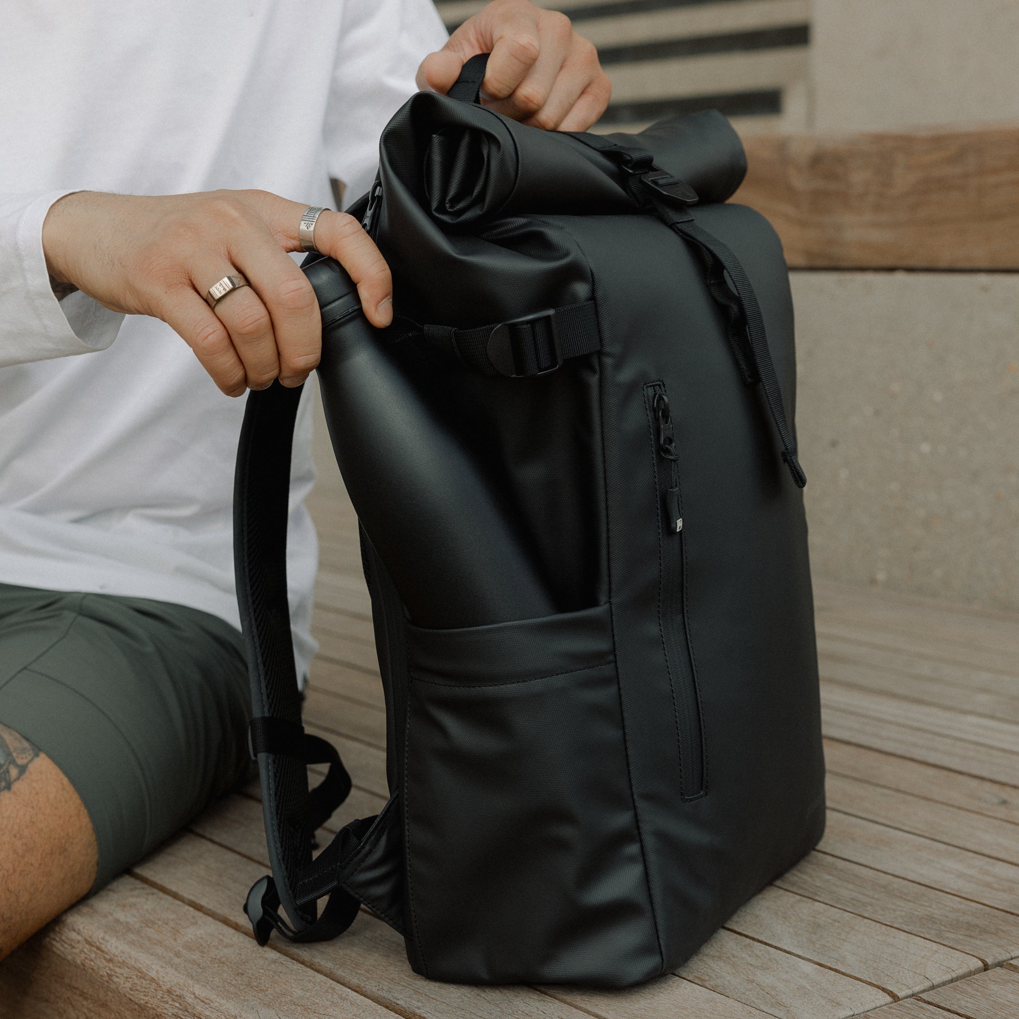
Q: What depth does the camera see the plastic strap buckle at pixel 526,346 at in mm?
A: Around 854 mm.
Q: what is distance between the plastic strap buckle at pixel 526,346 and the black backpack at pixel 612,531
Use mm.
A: They're about 113 mm apart.
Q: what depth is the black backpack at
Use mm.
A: The camera is 888 mm from the black backpack.
